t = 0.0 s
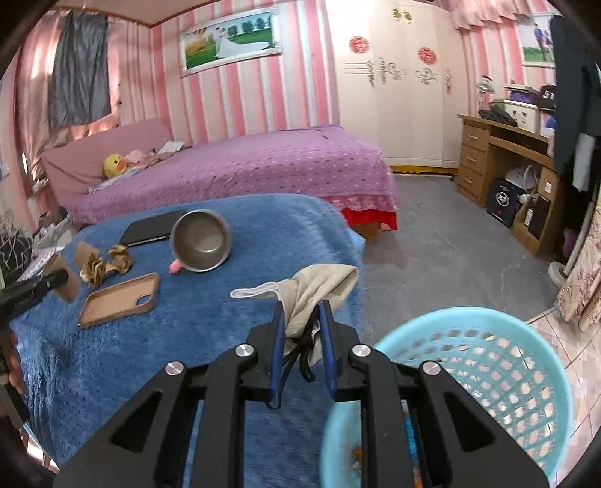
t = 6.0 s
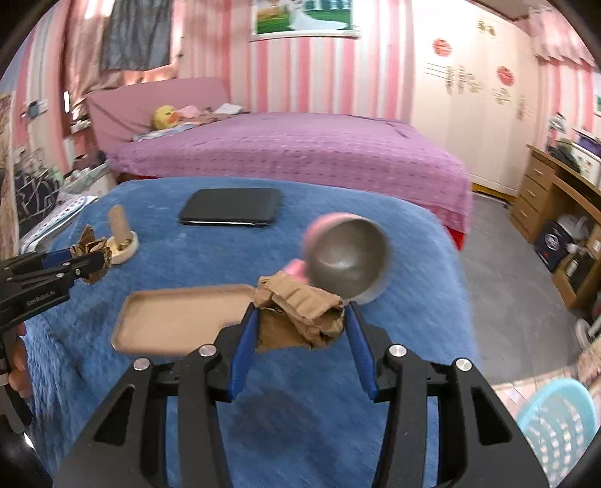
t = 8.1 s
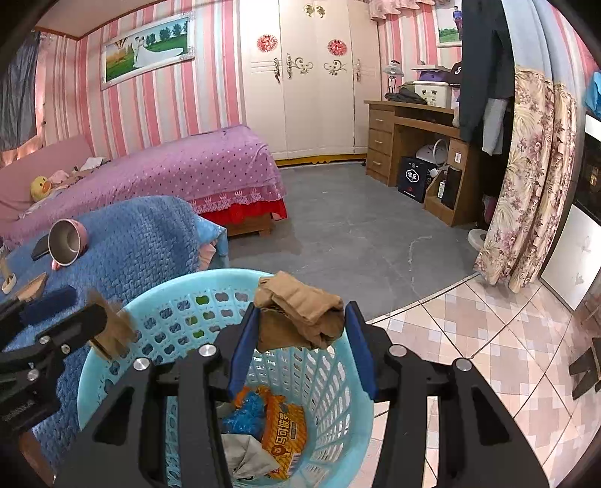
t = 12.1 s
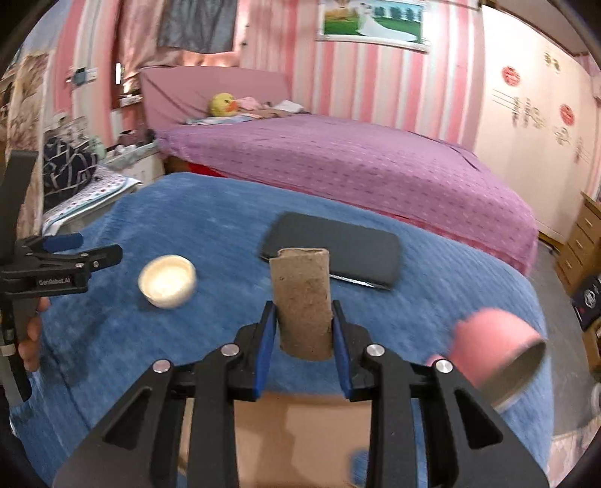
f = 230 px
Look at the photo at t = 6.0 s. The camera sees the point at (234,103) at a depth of 2.56m.
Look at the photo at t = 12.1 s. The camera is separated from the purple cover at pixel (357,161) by 0.80m.
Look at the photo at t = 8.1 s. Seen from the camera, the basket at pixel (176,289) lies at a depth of 0.22m.
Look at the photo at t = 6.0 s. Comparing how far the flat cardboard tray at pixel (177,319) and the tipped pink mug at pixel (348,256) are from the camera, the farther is the tipped pink mug.
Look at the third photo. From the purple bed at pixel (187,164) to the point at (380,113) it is 1.59m.
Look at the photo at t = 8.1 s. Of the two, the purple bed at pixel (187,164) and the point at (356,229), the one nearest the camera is the purple bed at pixel (187,164).
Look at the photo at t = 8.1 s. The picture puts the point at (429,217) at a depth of 1.37m.
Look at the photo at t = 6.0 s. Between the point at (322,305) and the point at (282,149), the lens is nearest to the point at (322,305).
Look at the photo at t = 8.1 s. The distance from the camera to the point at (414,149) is 1.65m.
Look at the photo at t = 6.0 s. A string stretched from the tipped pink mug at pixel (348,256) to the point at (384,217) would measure 0.11m.
